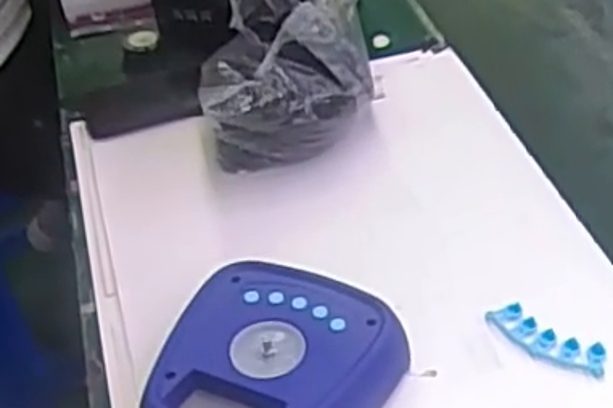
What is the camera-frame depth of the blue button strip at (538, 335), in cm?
68.0
